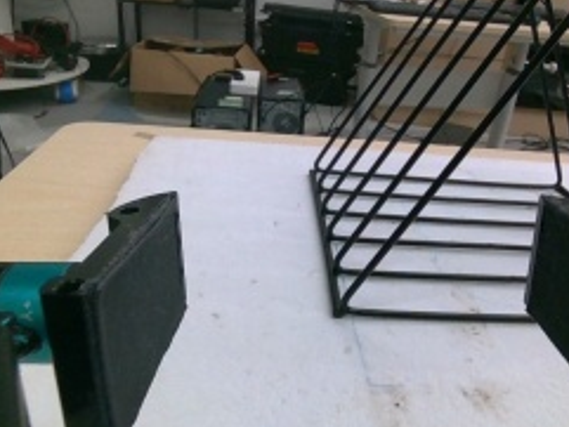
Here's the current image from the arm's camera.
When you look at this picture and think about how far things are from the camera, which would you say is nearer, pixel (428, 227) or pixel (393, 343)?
pixel (393, 343)
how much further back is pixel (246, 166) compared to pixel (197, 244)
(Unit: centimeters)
approximately 10.0 cm
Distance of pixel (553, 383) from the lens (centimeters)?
approximately 20.4 cm
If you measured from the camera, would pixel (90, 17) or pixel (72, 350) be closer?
pixel (72, 350)
